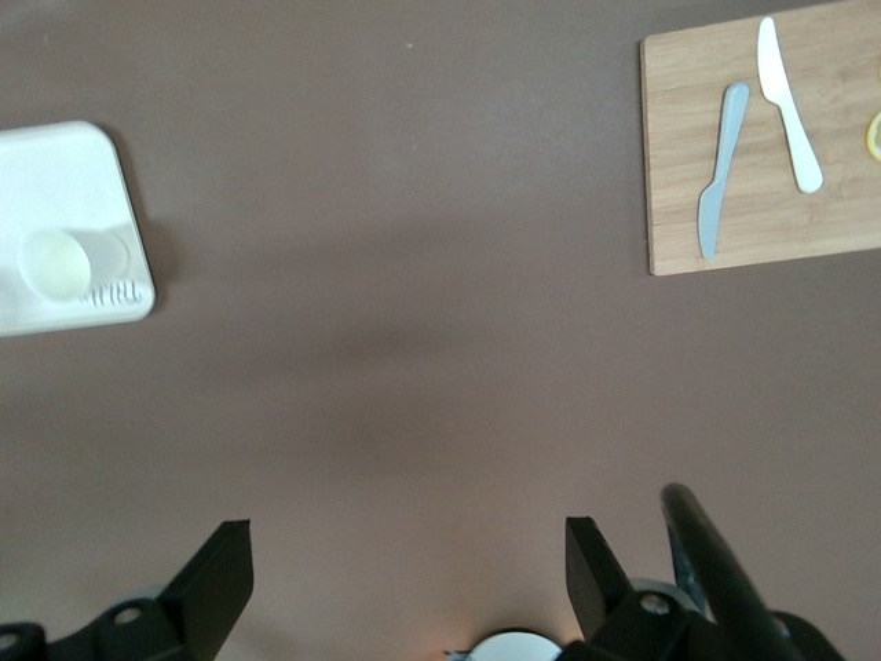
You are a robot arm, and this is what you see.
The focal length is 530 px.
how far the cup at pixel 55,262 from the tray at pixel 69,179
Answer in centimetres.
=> Roughly 11.5 centimetres in a straight line.
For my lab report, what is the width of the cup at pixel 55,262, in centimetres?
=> Approximately 7.1 centimetres.
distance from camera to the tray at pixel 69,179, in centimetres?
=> 59.3 centimetres.
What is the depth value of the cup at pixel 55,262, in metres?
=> Maybe 0.540 metres.
